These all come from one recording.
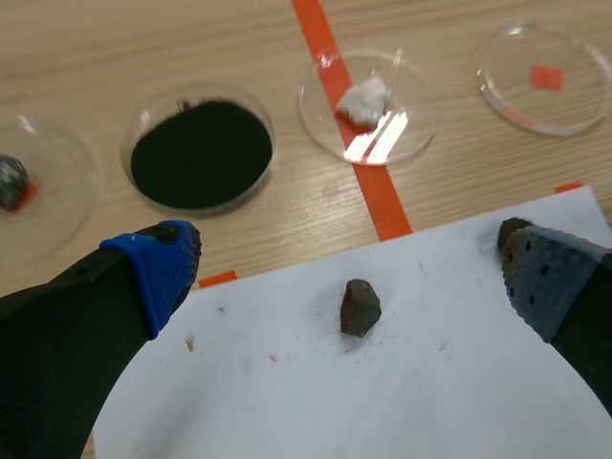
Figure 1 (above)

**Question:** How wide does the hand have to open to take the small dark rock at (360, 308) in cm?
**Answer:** My estimate is 2.2 cm.

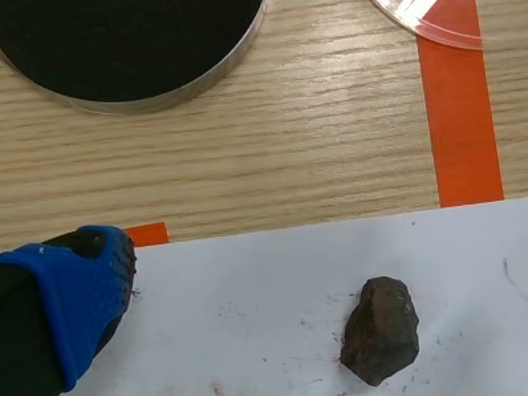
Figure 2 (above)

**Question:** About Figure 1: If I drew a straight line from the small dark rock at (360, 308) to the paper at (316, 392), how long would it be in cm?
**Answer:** Looks like 4.8 cm.

